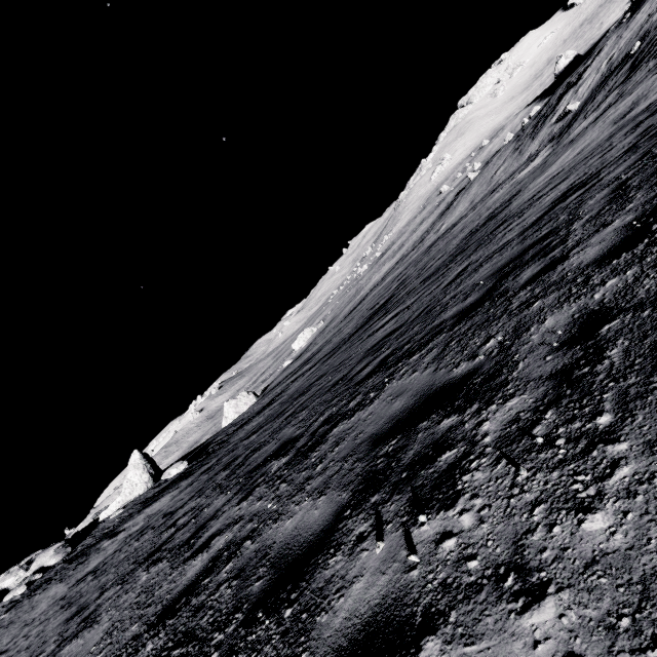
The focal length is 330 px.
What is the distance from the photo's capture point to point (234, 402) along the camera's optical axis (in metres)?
42.2

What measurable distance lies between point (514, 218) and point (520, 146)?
2799 cm

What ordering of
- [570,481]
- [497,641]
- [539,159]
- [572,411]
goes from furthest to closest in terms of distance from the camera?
1. [539,159]
2. [572,411]
3. [570,481]
4. [497,641]

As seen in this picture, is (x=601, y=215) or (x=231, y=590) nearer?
(x=231, y=590)

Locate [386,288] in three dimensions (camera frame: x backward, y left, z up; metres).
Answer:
(-29.66, -5.24, 3.57)

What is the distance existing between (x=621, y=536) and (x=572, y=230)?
189 inches

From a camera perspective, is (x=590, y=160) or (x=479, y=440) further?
(x=590, y=160)

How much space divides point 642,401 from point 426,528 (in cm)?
121

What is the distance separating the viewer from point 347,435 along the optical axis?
13.4 feet

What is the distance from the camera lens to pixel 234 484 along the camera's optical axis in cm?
673

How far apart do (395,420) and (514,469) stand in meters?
1.72

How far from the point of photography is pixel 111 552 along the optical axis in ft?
35.2

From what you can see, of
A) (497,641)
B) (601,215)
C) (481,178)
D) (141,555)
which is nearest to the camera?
(497,641)

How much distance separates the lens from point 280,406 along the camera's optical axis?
539 inches

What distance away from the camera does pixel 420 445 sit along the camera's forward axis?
2.60 m

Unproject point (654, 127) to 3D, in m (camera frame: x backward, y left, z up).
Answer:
(-7.55, -7.49, 4.61)

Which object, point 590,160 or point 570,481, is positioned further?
point 590,160

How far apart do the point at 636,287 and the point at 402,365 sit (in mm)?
3000

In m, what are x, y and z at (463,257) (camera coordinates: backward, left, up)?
(-11.18, -4.59, 2.43)

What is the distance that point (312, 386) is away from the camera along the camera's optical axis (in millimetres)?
11375

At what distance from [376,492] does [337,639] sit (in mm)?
973

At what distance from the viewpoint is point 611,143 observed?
9.88 m

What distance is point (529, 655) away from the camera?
1032 mm
